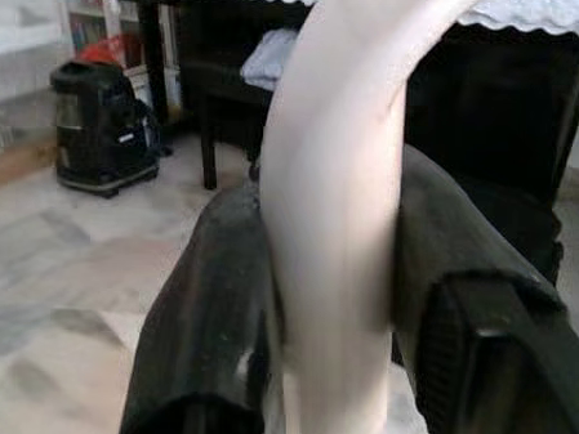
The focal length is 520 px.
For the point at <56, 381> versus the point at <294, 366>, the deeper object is the point at <56, 381>.
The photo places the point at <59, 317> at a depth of 1205 mm.
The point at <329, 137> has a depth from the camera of 63 mm.
